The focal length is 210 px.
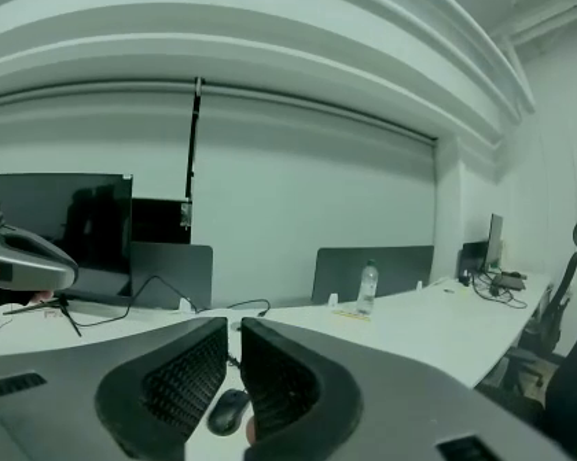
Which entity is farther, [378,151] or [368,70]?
[378,151]

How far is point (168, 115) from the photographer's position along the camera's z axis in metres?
0.825

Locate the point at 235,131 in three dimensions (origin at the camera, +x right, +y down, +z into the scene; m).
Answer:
(-0.248, -0.501, 0.952)

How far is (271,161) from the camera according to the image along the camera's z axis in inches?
40.58

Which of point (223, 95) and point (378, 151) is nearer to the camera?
point (223, 95)

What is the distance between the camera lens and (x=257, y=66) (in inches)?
31.13

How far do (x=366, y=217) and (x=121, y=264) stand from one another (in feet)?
4.096

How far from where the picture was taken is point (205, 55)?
26.68 inches

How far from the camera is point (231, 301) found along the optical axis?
100.4 centimetres

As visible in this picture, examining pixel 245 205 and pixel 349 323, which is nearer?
pixel 349 323

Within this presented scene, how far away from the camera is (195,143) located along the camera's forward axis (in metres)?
0.883

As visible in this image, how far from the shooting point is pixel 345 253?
890 mm

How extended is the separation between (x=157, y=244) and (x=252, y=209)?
1.662 feet

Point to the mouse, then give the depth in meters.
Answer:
(227, 412), 0.308 meters

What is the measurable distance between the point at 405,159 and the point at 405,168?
0.059 m

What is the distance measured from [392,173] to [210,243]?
3.976ft

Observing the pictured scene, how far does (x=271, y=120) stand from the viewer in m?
1.018

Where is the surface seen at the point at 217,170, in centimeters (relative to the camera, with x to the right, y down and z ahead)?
(-33.2, -29.0, 93.3)
